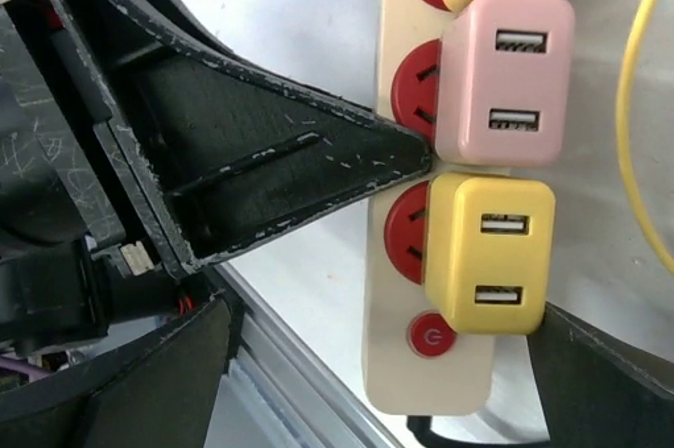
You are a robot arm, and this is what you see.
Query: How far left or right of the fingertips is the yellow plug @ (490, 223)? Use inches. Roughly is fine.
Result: right: 1
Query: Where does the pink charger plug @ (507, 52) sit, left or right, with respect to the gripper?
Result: right
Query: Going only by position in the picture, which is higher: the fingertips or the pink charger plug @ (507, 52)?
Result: the pink charger plug @ (507, 52)
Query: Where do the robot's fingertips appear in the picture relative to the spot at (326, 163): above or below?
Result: below
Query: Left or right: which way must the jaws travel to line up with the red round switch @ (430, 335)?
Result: right
